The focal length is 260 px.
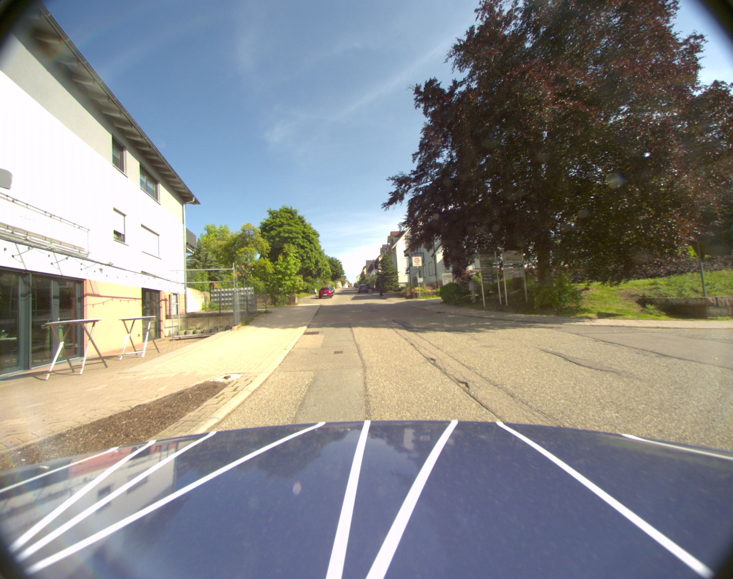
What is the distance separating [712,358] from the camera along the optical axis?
16.7ft

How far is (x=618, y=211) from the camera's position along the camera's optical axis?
324 inches

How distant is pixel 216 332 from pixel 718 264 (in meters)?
41.6

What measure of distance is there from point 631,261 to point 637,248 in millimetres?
432

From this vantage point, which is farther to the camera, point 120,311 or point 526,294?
point 526,294

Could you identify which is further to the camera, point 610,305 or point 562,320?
point 610,305

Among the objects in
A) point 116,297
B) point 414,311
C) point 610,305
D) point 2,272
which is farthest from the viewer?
point 414,311

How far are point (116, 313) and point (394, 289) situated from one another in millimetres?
35021

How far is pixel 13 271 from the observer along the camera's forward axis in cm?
605

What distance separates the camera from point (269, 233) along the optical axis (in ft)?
95.3

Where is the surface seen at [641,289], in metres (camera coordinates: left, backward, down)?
(-12.98, -12.21, -0.16)

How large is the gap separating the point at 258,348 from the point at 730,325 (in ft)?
48.4

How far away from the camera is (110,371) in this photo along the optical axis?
20.6ft

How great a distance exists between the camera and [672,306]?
966 cm

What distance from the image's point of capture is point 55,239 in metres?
7.13

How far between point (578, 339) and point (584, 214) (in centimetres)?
554

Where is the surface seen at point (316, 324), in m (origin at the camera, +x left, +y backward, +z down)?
(2.31, -11.50, 1.43)

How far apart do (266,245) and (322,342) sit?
20285mm

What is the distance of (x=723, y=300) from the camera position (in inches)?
340

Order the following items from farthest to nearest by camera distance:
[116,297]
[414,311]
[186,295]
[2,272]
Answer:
[186,295]
[414,311]
[116,297]
[2,272]

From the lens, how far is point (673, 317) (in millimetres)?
9536

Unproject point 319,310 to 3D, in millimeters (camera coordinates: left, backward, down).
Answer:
(3317, -17790, 1240)

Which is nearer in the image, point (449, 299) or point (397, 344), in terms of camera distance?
point (397, 344)
